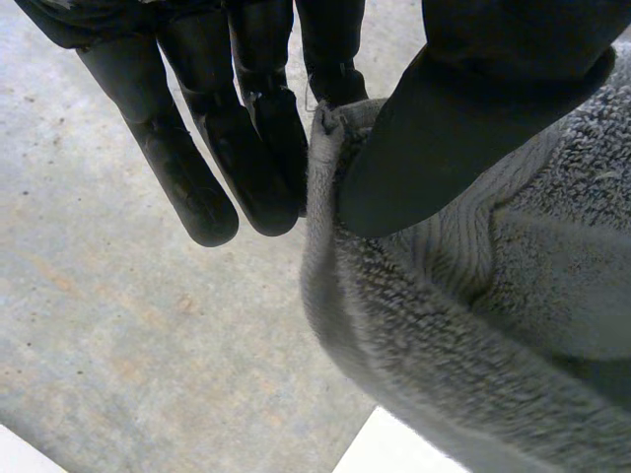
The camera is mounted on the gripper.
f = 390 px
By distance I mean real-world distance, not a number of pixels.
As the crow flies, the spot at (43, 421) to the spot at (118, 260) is 28.4 cm.
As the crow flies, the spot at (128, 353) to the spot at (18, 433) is 19.8 cm.
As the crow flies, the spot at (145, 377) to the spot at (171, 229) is 26.6 cm.
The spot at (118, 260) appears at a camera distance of 68.5 cm.
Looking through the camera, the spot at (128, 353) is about 67.1 cm away.
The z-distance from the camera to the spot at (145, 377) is 67.1 cm.
